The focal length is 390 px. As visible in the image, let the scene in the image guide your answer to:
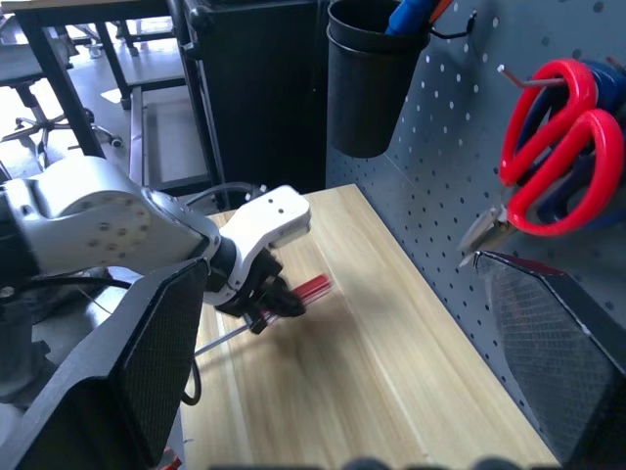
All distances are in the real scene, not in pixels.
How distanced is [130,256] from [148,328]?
8.01 inches

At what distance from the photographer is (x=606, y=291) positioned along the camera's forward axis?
237mm

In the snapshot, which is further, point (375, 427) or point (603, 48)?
point (375, 427)

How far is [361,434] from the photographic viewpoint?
1.080 feet

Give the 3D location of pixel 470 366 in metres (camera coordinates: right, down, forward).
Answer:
(0.157, 0.127, 0.373)

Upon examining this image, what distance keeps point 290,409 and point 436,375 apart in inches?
5.60

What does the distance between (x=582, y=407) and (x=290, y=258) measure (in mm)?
429

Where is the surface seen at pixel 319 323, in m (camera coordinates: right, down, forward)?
(0.011, 0.093, 0.413)

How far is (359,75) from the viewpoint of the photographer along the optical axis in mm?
298

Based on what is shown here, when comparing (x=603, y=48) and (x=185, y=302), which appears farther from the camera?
(x=603, y=48)

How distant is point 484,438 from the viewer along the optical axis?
325 millimetres

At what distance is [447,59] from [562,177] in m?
0.174

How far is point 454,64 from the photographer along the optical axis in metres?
0.320

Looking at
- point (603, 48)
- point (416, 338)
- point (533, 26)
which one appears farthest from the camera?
point (416, 338)

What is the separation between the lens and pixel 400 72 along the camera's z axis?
296mm

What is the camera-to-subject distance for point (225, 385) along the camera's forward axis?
1.196 ft

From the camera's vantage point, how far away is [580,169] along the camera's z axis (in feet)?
0.630

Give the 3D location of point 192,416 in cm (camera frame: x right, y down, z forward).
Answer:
(-10.4, 16.1, 34.3)

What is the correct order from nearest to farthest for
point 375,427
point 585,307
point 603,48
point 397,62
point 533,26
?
1. point 585,307
2. point 603,48
3. point 533,26
4. point 397,62
5. point 375,427

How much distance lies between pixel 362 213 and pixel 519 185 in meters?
0.325

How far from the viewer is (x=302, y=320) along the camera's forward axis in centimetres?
41.6

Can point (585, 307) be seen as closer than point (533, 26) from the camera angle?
Yes

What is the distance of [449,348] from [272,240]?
0.702ft
